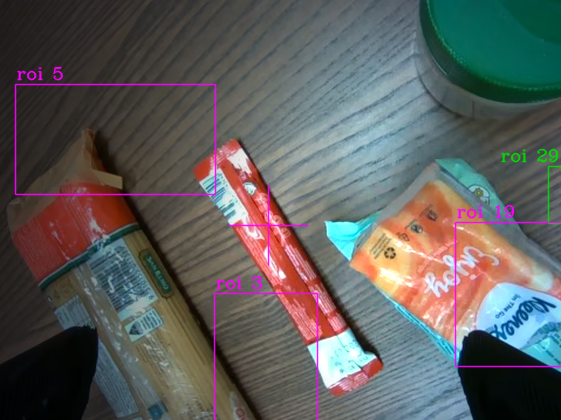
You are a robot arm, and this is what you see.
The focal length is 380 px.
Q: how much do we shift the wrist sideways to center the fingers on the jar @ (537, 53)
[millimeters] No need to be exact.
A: 71 to the right
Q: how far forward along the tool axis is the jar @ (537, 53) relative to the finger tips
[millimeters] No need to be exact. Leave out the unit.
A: 41
